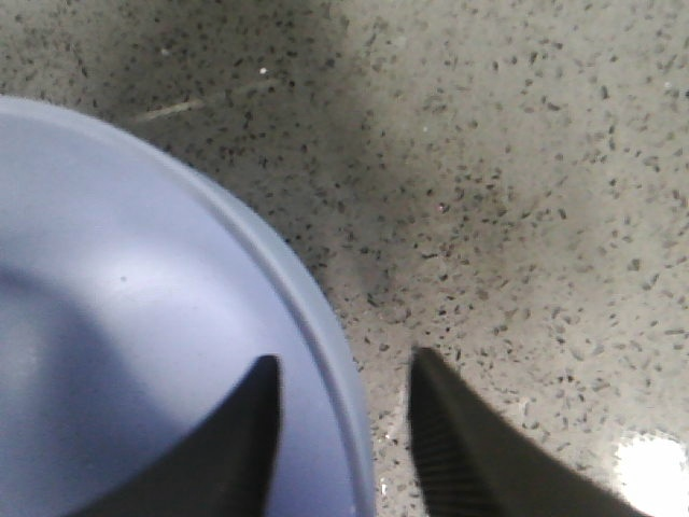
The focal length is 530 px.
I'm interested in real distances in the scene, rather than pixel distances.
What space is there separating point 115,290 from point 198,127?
0.183 ft

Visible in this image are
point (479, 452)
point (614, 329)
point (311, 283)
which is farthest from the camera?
point (614, 329)

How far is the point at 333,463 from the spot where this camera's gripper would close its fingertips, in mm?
35

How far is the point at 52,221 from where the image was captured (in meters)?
0.141

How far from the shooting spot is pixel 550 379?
14.8cm

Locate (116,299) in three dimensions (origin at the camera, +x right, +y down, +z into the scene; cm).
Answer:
(-7.1, 1.6, 16.2)

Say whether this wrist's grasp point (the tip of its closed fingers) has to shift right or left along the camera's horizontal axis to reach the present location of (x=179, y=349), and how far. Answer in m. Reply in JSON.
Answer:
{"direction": "left", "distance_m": 0.052}

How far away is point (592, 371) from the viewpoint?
0.477 feet

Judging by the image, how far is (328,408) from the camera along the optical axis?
0.142 m

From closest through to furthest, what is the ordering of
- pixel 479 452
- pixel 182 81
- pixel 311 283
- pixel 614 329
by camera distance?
pixel 479 452 < pixel 311 283 < pixel 614 329 < pixel 182 81

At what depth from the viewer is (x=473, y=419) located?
0.277 ft

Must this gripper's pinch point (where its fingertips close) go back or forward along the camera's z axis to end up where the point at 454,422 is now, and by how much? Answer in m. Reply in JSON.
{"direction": "back", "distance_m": 0.033}

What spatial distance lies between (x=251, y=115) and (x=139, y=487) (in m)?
0.116

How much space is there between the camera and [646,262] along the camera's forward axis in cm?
14.1

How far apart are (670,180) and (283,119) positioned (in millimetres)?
108

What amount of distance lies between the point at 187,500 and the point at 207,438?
16mm

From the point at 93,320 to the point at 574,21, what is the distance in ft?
0.536

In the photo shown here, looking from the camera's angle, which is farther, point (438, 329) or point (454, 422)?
point (438, 329)

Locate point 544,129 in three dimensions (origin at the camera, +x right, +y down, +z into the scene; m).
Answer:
(0.053, -0.032, 0.145)

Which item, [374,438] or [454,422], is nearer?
[454,422]

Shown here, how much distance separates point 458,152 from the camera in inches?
5.87

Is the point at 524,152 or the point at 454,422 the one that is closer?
the point at 454,422

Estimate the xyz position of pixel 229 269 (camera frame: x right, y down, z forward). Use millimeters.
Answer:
(-33, 6, 148)

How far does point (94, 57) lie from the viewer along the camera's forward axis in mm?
170

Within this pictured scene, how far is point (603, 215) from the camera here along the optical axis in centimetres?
14.3

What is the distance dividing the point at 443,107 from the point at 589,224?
51 millimetres

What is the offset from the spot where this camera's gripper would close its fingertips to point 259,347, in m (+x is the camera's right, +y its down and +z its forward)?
(-0.026, -0.003, 0.035)
